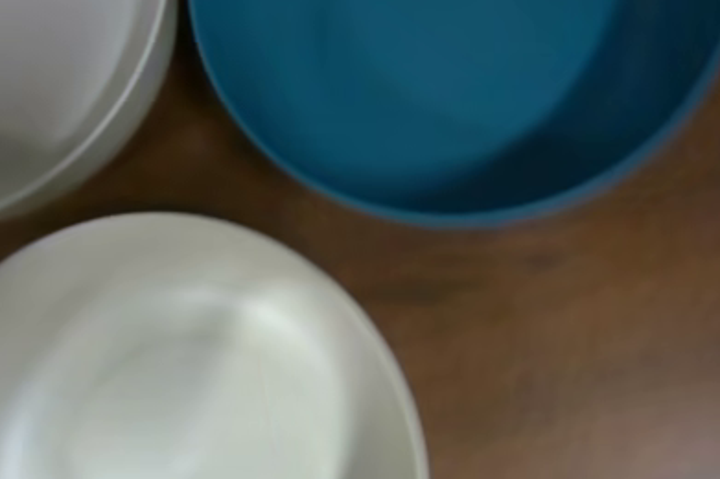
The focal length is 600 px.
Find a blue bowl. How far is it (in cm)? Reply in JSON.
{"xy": [459, 102], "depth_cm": 26.2}
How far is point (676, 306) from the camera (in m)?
0.246
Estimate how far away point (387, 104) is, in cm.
26.4
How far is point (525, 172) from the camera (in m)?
0.254
